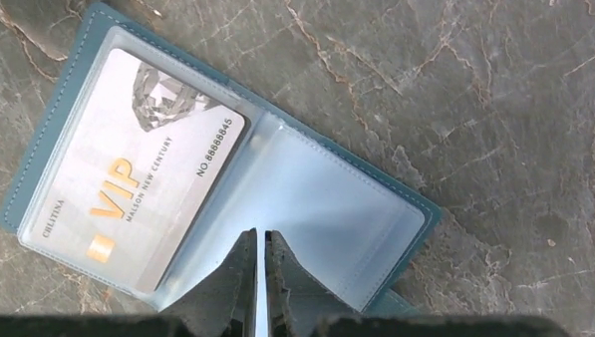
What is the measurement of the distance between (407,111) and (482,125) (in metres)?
0.030

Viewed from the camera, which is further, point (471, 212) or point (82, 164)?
point (471, 212)

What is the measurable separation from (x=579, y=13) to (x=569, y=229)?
84 millimetres

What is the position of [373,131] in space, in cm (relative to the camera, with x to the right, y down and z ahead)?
(3.0, -1.5, 17.5)

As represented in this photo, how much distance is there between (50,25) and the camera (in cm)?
16.3

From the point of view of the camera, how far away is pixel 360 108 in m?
0.173

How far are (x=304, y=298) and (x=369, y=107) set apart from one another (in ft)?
0.341

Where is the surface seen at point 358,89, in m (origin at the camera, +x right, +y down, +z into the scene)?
(0.023, -0.031, 0.171)

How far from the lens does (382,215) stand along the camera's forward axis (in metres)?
0.170

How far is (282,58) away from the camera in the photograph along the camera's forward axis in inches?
6.62

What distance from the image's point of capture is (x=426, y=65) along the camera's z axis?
0.558 ft

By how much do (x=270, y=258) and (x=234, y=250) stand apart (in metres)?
0.011

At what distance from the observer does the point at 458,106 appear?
17.4cm

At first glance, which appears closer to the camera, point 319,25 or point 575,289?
point 319,25

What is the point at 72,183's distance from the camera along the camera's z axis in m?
0.160

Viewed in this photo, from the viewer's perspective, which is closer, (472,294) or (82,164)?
(82,164)

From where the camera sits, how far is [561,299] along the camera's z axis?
19.1cm

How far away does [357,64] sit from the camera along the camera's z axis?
16.9cm

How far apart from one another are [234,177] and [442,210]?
8.6 centimetres

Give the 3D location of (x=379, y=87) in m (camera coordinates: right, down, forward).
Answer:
(0.031, -0.031, 0.171)

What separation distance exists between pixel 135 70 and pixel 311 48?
6.6 centimetres
